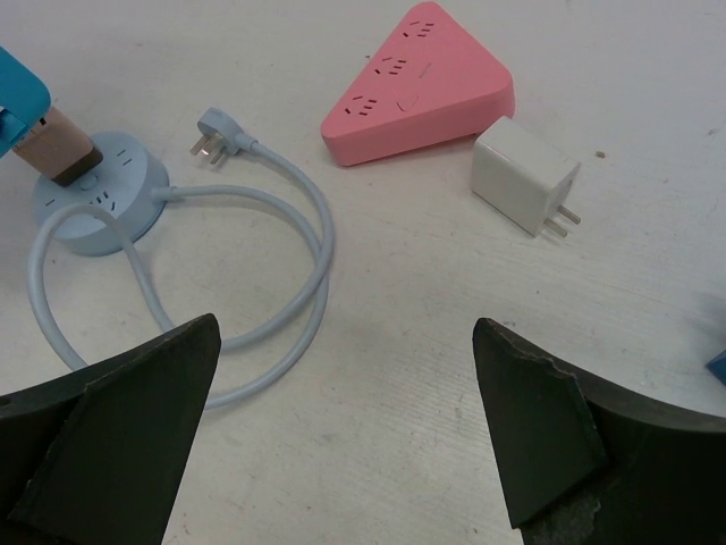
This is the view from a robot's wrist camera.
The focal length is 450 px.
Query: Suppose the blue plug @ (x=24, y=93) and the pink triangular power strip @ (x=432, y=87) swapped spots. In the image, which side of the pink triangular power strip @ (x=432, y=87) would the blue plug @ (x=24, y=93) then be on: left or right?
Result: right
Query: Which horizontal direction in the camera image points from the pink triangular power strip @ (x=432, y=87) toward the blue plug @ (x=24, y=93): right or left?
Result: left
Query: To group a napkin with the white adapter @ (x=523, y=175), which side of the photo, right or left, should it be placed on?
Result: right
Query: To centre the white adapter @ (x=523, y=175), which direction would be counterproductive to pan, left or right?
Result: left
